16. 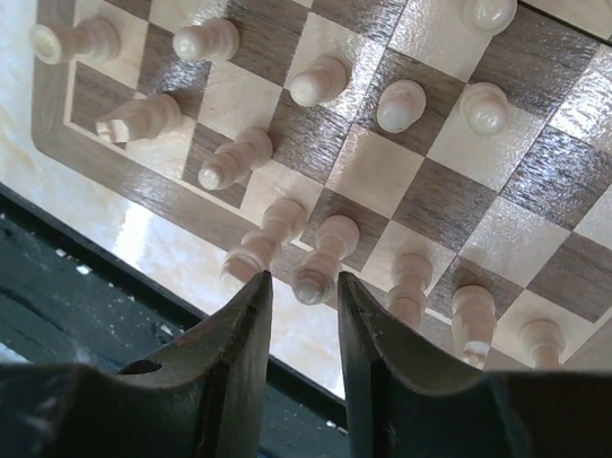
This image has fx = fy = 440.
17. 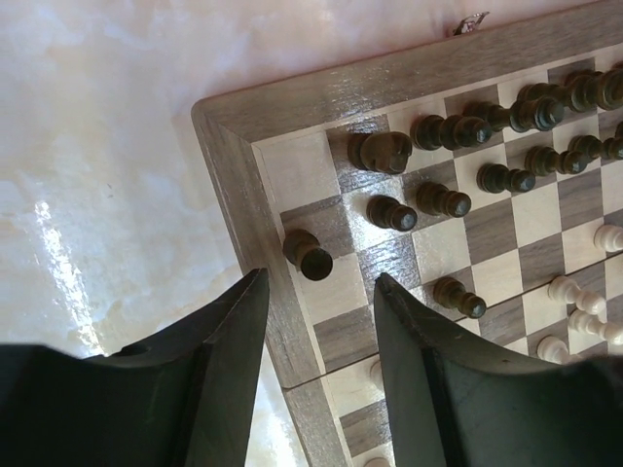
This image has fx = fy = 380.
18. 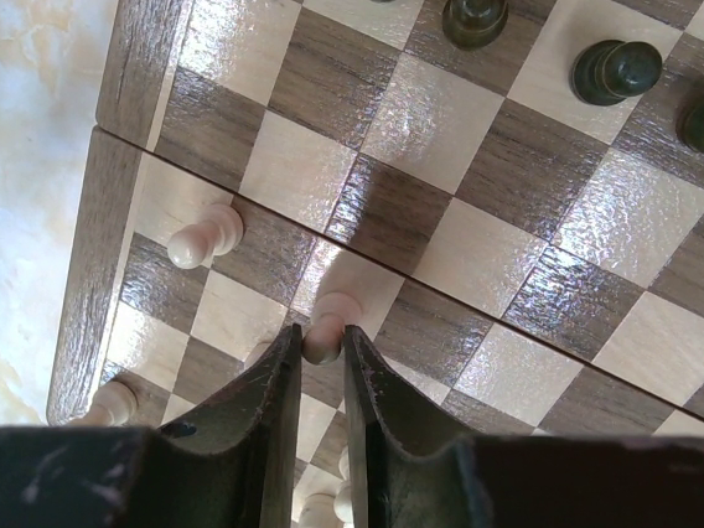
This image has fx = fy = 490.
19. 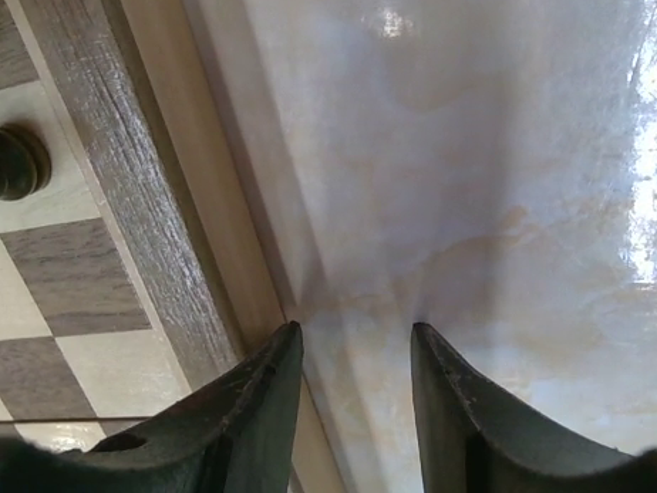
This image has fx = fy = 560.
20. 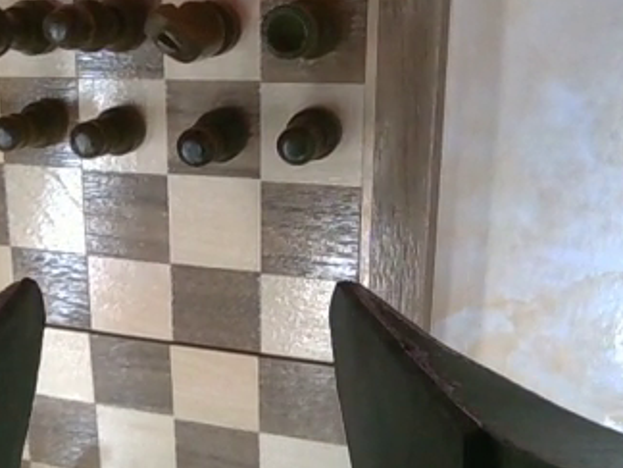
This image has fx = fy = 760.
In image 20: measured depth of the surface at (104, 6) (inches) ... 8
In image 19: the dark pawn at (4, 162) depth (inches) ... 5
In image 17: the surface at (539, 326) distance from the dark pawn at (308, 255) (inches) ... 7
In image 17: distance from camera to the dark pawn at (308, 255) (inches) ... 6
